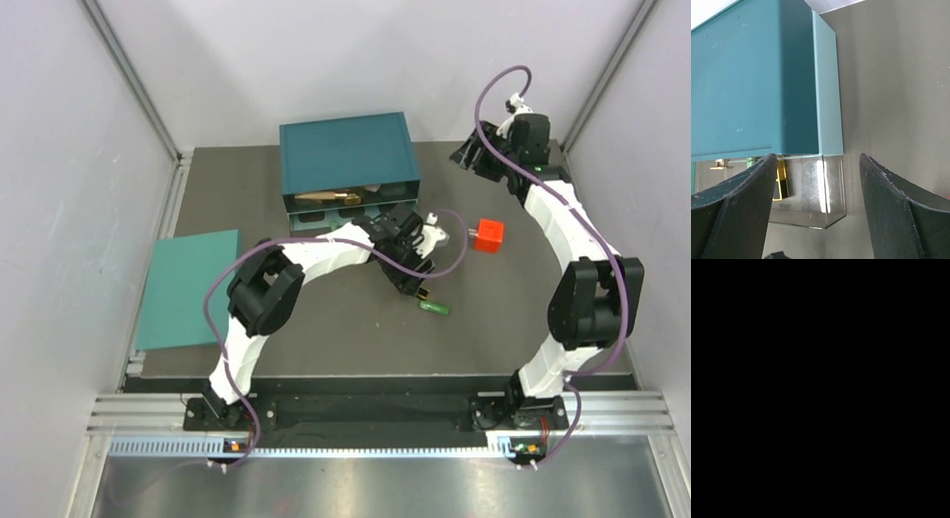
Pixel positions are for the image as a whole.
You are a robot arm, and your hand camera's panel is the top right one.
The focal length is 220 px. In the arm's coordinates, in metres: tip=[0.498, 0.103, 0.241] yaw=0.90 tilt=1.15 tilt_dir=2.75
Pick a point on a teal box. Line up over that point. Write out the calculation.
Teal box: at (730, 83)
Going straight down, the gripper lands at: (892, 165)
Offset right in the image: about -0.181 m
Offset up in the image: about 0.113 m
Image right, in the arm's axes = (cos(yaw), sin(yaw)) = (cos(0.90), sin(0.90)) = (0.622, 0.783)
Image up, in the arm's axes = (-sin(yaw), cos(yaw)) = (-0.783, 0.622)
Move = offset right * image right + offset up * image up = -0.181 * (0.622, 0.783) + 0.113 * (-0.783, 0.622) = (-0.201, -0.071) m
New position = tip + move = (0.498, 0.103) + (-0.201, -0.071) = (0.297, 0.032) m
Distance to move = sqrt((-0.201)^2 + (-0.071)^2) = 0.213 m
Lined up already (within 0.02 m)? 0.213 >= 0.02, so no
